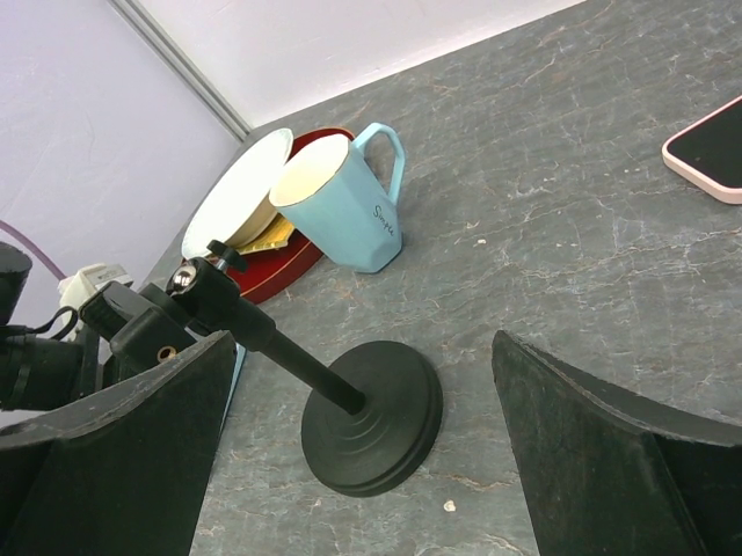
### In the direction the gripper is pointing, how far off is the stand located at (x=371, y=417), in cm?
4.6 cm

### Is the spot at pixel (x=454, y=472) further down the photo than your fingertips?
yes

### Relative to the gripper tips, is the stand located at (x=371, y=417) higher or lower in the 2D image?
lower

